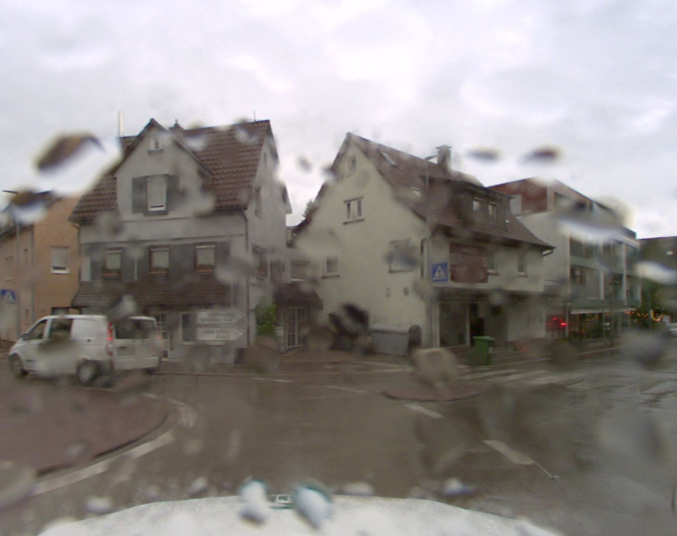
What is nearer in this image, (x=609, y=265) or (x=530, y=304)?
(x=530, y=304)

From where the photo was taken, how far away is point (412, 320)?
69.5 ft

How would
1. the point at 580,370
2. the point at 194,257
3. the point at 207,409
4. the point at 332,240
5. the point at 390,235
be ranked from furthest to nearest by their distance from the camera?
the point at 332,240 → the point at 390,235 → the point at 194,257 → the point at 580,370 → the point at 207,409

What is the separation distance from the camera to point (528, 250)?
27.9 m

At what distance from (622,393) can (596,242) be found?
1245 inches

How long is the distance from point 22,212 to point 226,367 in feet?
58.3

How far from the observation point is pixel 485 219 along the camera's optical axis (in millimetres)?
25523

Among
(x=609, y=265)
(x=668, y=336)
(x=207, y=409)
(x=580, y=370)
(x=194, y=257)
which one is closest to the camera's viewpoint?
(x=207, y=409)

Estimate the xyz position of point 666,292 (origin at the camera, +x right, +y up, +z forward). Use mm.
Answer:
(33463, -2741, 54707)

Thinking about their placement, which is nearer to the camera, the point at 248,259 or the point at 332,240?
the point at 248,259

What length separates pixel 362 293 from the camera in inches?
917

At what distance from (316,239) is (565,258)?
1787 centimetres

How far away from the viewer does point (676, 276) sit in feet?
169

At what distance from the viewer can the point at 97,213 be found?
1813 cm

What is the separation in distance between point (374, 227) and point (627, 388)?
42.3 feet

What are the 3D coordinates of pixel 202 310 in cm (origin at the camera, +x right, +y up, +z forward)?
(-464, -142, 1585)

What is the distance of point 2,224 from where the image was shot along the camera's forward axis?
3024cm

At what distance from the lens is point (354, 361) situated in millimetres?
18448

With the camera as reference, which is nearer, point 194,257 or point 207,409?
point 207,409

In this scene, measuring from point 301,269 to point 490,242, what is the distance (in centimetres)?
928

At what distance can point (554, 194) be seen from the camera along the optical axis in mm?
38035

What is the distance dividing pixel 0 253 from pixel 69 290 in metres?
9.13

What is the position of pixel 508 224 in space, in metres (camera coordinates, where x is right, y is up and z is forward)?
(9.14, 2.25, 28.28)
